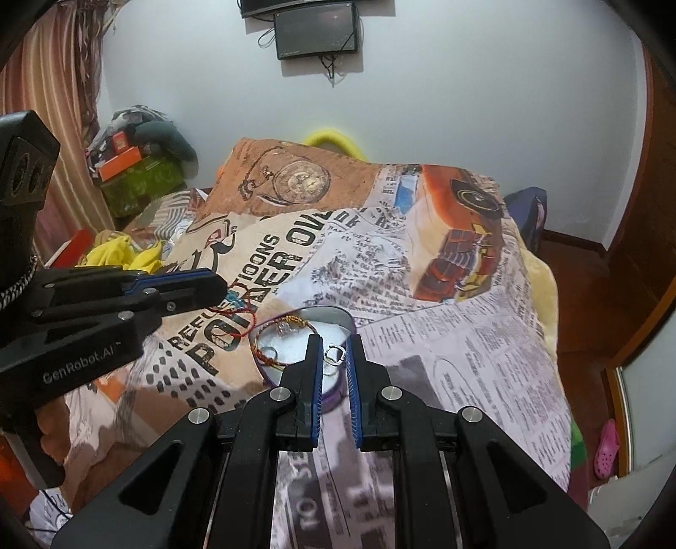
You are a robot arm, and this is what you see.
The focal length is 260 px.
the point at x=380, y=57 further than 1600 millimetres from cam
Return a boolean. False
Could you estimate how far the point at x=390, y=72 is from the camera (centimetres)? 92.5 centimetres.
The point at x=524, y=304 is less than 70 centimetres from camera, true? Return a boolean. True
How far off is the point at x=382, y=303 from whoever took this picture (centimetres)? 29.5 centimetres.
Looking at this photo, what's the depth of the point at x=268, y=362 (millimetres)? 208 millimetres.
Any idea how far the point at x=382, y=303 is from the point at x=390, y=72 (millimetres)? 1216 millimetres.
